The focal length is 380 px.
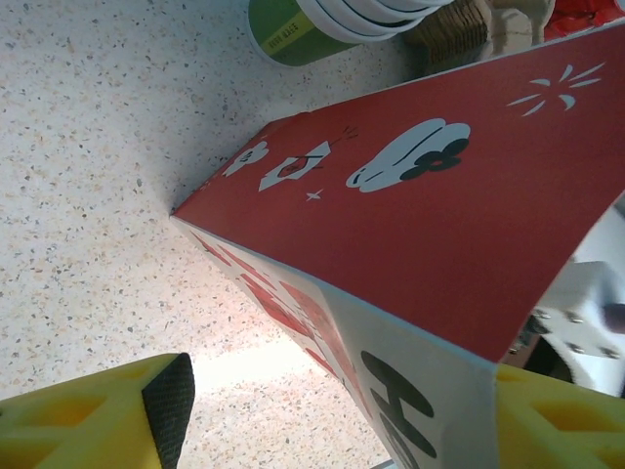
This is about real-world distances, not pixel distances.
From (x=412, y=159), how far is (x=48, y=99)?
24.5 centimetres

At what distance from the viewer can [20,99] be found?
0.231 m

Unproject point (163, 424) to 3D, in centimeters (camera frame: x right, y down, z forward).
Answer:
(-3.0, 3.9, 7.7)

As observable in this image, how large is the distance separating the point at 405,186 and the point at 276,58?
0.760ft

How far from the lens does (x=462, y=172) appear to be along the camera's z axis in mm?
83

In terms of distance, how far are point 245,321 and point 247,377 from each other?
0.159 feet

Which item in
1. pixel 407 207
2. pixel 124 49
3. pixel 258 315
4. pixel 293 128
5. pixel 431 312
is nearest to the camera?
pixel 431 312

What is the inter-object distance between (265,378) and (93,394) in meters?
0.274

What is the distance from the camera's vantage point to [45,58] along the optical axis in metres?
0.235

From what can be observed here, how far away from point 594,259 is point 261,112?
0.251m

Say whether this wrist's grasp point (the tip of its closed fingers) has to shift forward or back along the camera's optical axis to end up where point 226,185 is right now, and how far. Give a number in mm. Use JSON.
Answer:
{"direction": "forward", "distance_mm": 138}

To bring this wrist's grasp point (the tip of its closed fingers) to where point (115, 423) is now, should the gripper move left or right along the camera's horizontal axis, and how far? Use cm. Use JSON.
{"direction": "left", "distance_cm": 3.3}

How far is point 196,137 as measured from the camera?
0.283 metres

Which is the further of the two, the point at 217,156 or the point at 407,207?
the point at 217,156

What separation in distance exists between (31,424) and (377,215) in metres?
0.078

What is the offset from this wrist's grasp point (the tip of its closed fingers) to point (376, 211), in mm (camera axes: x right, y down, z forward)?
(15, -40, 2)

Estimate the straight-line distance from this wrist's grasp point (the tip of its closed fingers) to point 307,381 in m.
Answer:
0.274

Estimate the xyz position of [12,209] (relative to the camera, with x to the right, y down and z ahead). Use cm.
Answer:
(-18.7, -1.5, 23.4)

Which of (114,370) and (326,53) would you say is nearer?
(114,370)

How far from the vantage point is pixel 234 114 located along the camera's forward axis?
0.295 m

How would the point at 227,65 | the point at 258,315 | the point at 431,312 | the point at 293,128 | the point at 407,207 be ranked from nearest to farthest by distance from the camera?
the point at 431,312 < the point at 407,207 < the point at 293,128 < the point at 227,65 < the point at 258,315

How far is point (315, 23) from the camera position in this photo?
0.216m

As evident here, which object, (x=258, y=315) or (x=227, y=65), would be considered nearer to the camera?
(x=227, y=65)

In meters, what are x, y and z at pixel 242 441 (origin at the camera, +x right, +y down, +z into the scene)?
(-0.059, 0.176, 0.322)

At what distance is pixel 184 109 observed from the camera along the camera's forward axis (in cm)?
27.7

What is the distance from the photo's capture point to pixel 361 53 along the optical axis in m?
0.345

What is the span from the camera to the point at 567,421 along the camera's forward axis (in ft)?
0.226
